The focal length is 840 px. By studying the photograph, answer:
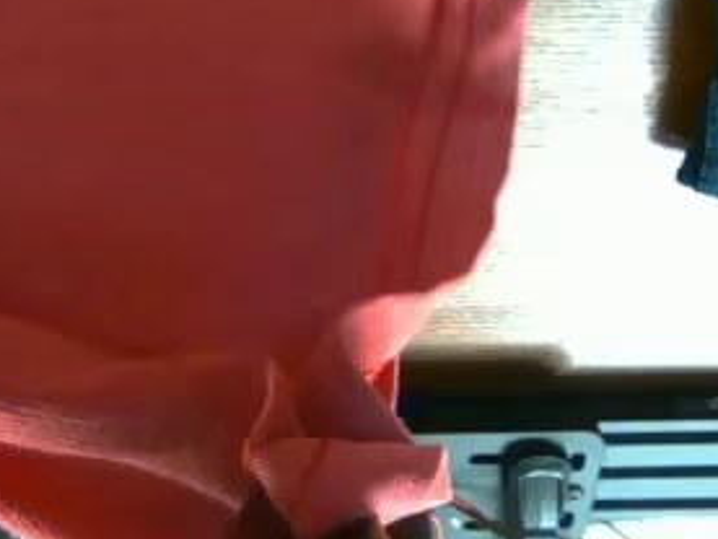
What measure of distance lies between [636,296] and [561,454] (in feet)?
0.22

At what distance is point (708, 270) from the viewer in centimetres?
32.6

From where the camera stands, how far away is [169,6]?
0.22m

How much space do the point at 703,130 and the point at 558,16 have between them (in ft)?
0.19

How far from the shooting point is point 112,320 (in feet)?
0.76

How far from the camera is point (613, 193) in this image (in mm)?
304

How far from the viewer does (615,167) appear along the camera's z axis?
0.30 metres

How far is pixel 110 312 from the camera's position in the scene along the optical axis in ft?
0.76

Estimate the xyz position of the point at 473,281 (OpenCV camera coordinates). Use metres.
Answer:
(0.043, 0.004, 0.324)

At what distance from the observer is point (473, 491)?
0.35 meters

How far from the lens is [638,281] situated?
32.8 cm

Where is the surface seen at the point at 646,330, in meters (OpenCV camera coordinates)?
(0.113, 0.023, 0.342)

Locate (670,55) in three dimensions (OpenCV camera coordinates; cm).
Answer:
(10.0, -7.0, 27.5)

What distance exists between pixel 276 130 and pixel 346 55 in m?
0.03

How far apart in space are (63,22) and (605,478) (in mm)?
279

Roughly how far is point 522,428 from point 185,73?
19.5 cm

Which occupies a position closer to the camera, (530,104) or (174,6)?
(174,6)

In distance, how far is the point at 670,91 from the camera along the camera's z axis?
0.28 metres
